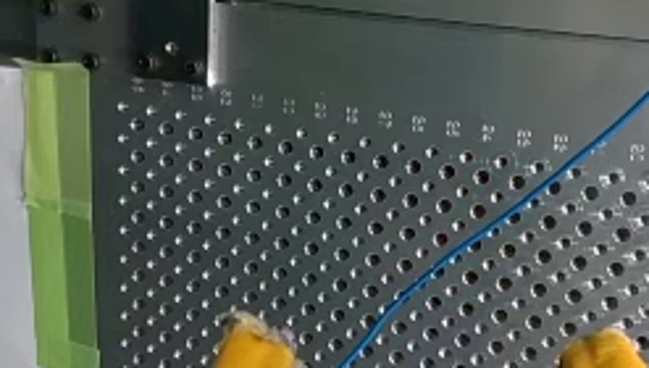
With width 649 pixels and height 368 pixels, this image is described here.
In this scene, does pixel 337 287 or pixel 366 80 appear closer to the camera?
pixel 366 80

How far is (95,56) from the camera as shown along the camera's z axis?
512 millimetres

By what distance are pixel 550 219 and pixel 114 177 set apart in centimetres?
27.8

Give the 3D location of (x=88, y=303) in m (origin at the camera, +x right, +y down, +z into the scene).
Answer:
(-0.160, 0.082, 0.560)

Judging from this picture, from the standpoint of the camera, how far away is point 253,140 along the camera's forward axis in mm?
487

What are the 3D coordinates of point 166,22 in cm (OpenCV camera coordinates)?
(-9.1, -9.4, 48.6)

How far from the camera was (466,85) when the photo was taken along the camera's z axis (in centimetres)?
42.8

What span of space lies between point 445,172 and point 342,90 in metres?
0.075

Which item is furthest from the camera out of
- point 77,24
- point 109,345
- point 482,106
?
point 109,345

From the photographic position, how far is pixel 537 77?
413mm

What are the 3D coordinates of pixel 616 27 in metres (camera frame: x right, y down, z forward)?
(0.147, -0.079, 0.392)

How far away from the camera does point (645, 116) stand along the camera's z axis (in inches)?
15.55

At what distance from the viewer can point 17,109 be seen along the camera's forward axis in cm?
54.9

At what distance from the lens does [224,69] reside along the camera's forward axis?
0.483 metres

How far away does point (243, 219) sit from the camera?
501 mm

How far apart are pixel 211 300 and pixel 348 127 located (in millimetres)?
151

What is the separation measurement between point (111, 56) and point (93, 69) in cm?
1.5

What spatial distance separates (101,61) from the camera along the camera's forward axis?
514 mm

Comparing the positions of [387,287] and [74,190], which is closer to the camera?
[387,287]

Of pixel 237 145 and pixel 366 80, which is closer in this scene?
pixel 366 80

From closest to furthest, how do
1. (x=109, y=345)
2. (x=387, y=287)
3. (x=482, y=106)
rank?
(x=482, y=106), (x=387, y=287), (x=109, y=345)

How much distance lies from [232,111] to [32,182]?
0.522ft

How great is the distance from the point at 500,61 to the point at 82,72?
0.262 meters
